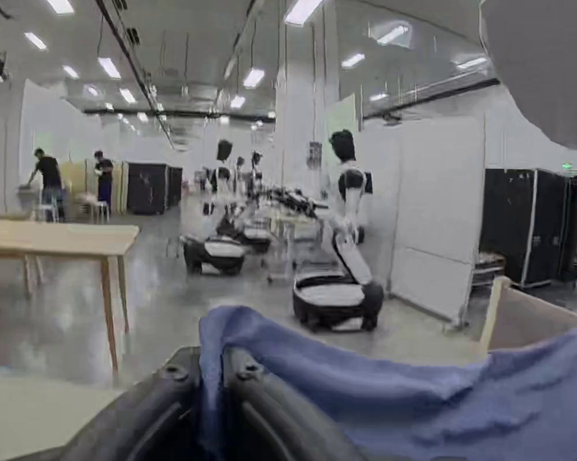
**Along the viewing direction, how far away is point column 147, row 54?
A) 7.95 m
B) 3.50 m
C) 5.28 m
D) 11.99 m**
A

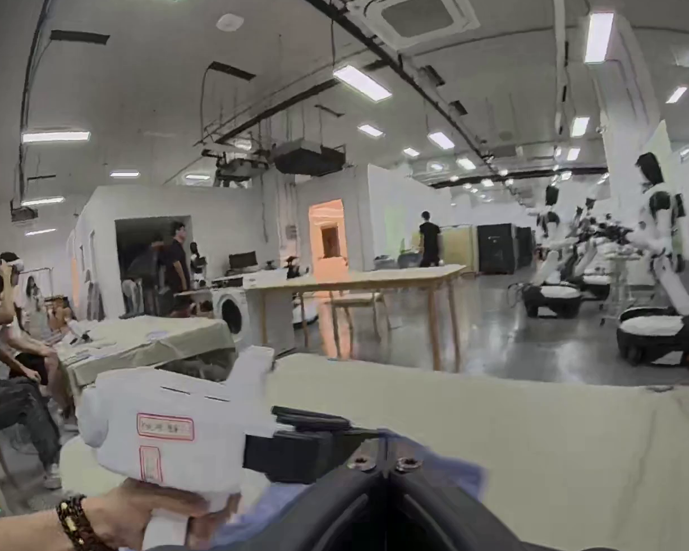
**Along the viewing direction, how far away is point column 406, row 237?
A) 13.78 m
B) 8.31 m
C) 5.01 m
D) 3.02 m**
B

